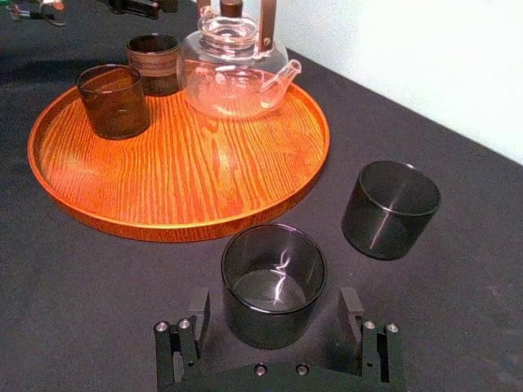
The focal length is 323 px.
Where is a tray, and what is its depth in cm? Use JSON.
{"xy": [189, 176], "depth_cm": 32.6}
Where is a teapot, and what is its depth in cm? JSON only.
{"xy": [232, 80], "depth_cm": 36.1}
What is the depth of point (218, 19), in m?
0.364
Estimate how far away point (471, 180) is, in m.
0.351
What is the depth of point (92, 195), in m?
0.298
